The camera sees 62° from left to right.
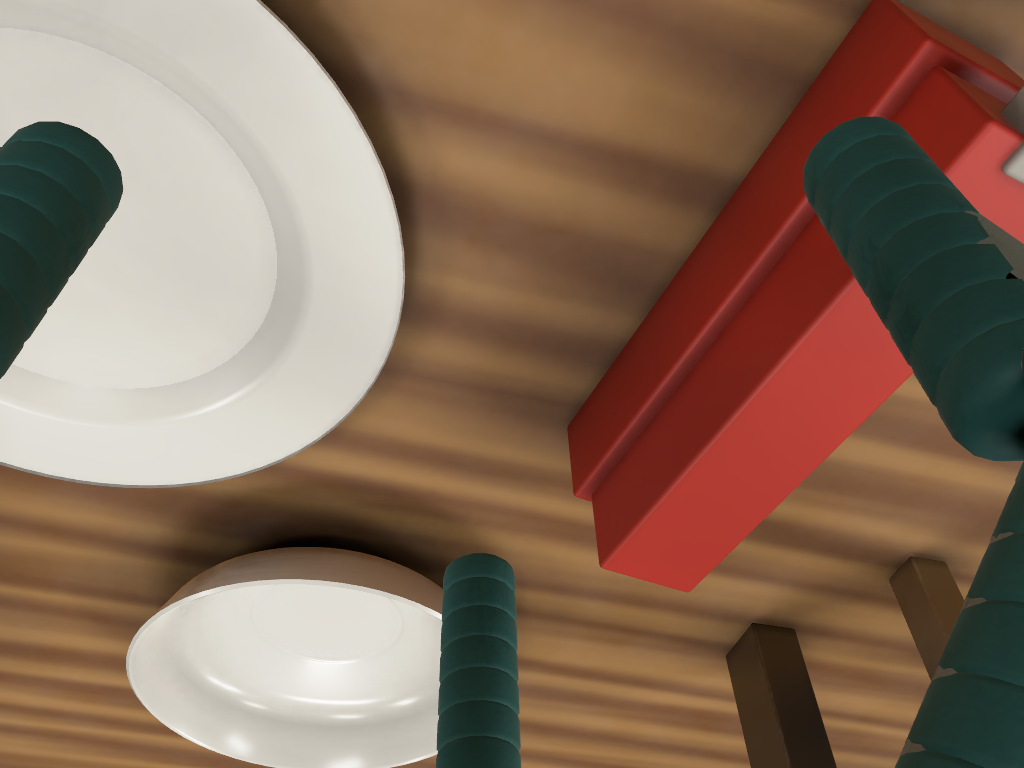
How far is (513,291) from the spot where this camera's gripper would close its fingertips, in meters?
0.231

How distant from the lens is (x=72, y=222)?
0.315 feet

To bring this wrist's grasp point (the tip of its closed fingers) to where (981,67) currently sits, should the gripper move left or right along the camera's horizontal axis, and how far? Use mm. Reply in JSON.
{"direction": "right", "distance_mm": 146}

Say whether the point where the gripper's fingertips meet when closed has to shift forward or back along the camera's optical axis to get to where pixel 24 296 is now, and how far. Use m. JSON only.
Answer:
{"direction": "back", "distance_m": 0.043}

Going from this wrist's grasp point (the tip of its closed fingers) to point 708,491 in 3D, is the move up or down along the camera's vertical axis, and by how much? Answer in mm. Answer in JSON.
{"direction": "down", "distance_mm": 47}

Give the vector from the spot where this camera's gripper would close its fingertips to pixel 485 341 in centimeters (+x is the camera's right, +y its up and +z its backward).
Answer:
(-0.6, 1.2, -24.6)

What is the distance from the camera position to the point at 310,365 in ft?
1.190

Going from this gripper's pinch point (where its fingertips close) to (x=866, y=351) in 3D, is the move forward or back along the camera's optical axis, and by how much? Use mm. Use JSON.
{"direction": "forward", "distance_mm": 144}

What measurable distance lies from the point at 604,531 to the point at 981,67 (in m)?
0.209

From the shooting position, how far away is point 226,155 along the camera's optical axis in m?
0.311

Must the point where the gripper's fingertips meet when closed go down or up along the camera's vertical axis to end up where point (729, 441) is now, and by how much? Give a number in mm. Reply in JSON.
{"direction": "down", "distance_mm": 27}

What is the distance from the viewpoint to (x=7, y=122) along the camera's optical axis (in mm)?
301

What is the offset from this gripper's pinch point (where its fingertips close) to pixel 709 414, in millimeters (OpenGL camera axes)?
(76, -18, -175)

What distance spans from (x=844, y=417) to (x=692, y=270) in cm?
8.5

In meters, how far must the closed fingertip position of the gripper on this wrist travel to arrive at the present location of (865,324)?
0.179

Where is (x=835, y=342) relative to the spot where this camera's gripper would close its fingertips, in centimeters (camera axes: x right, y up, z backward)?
(10.8, 0.6, -14.1)

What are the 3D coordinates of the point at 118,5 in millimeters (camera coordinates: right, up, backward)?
(-122, 118, -266)

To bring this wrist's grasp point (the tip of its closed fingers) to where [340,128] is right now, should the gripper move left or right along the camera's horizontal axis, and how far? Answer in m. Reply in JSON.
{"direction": "left", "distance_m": 0.052}

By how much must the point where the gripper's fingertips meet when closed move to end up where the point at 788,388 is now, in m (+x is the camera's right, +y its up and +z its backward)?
(0.098, -0.009, -0.153)

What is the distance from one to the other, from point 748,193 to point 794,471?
104 mm
